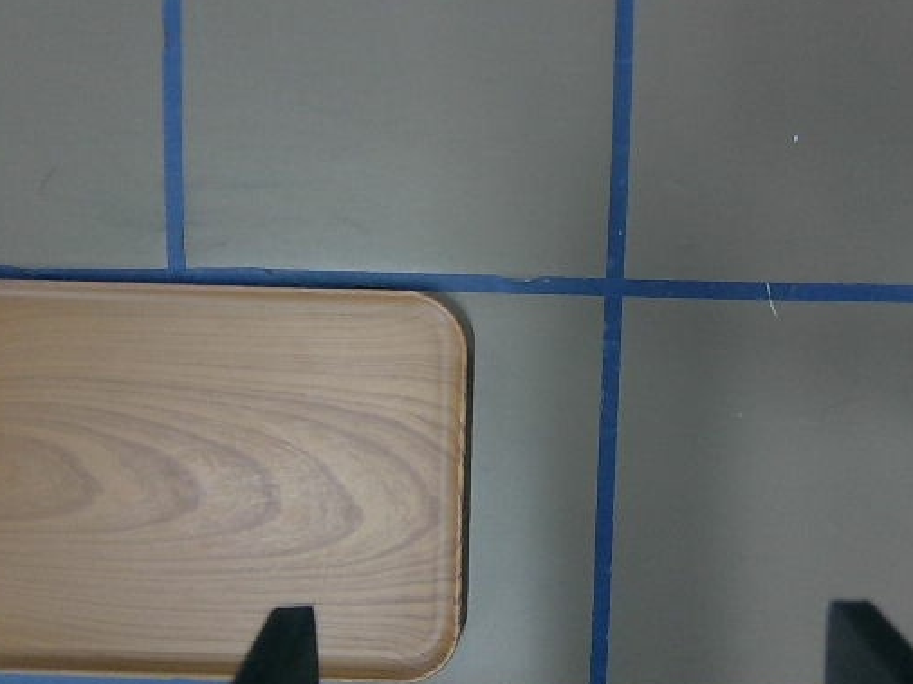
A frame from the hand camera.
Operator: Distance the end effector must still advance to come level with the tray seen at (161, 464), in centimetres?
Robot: Approx. 30.5 centimetres.
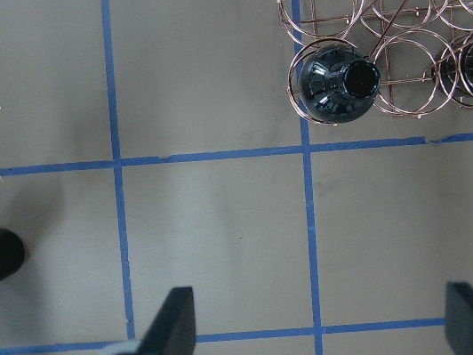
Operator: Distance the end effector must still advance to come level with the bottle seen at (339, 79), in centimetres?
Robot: Approx. 12.9 centimetres.
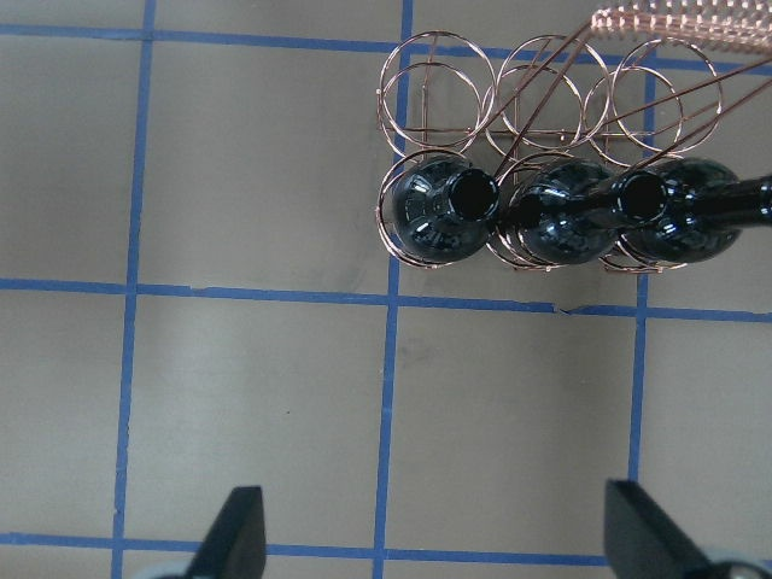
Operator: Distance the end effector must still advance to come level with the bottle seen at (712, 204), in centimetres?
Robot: Approx. 18.7 centimetres.
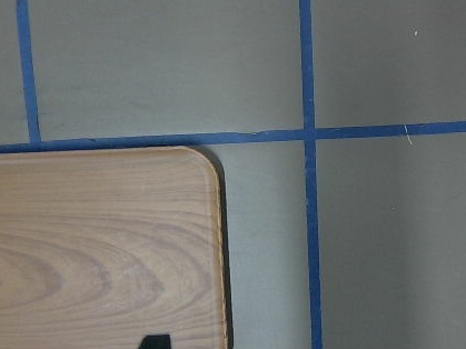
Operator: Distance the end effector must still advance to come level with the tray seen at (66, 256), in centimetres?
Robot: Approx. 29.9 centimetres.
